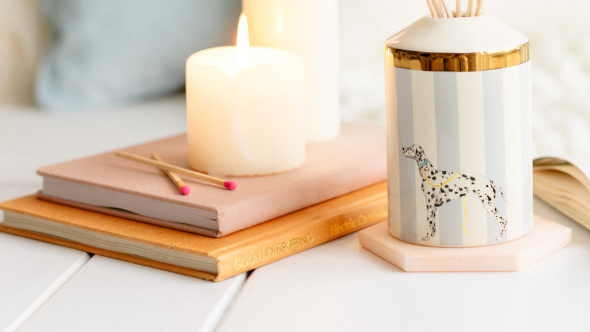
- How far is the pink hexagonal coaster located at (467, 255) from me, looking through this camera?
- 26.4 inches
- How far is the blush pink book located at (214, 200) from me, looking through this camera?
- 27.2 inches
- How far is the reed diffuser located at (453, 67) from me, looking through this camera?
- 26.3 inches
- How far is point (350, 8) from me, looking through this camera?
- 42.2 inches
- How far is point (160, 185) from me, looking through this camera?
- 28.3 inches
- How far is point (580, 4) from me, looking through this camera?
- 45.1 inches
